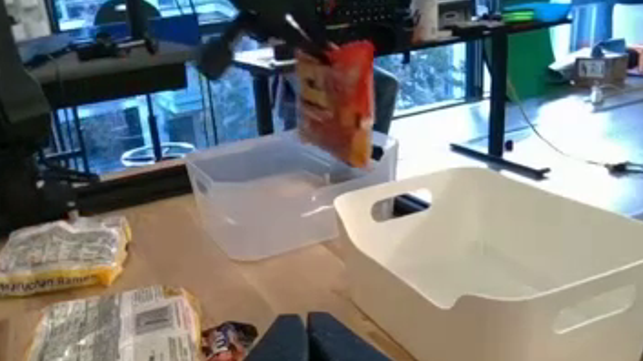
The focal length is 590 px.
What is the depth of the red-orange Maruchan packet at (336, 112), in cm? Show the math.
True span ≈ 10.3 cm
Edges: (336, 48), (336, 157)
Span in pixels = 157 − 48 = 109 px
Distance = focal length × true span ÷ span in pixels = 590 × 10.3 ÷ 109 = 55.8 cm
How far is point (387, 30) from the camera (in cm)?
247.7
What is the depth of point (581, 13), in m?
4.72
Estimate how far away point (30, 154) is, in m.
0.69
